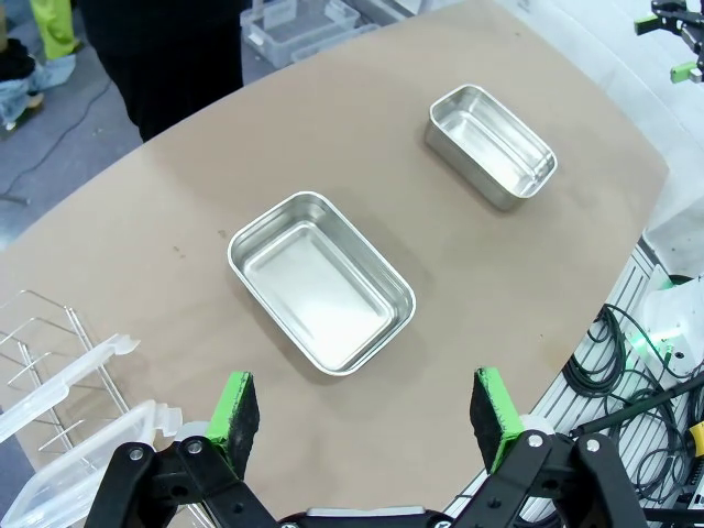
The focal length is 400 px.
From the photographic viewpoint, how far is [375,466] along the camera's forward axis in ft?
1.27

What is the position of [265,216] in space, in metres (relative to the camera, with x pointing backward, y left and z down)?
(-0.413, 0.091, -0.051)

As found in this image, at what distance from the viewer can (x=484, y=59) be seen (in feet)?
2.17

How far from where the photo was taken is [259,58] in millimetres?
1810

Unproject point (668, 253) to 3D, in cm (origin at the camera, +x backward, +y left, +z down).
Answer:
(-155.9, -159.1, -5.6)

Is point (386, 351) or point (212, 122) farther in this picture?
point (212, 122)

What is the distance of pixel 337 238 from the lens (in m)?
0.46

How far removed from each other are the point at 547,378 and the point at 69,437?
0.58 m

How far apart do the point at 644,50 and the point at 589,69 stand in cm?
27.9

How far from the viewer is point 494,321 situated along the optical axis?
468 millimetres

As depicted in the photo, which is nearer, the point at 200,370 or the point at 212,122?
the point at 200,370

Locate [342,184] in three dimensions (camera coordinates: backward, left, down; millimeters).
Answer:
(-505, 12, -103)

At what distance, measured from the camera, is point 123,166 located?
468 millimetres

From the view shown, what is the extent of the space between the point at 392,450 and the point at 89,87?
2.12m

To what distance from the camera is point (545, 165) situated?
0.53 meters

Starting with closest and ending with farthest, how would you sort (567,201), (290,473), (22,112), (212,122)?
(290,473), (212,122), (567,201), (22,112)

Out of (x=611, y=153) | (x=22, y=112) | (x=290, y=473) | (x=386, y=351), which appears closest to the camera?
(x=290, y=473)

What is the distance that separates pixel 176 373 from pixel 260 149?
11.88 inches

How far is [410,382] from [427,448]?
0.254ft

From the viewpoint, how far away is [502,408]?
107mm

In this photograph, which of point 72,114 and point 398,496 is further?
point 72,114

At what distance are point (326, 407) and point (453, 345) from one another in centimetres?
16.3

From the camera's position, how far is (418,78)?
0.60 m
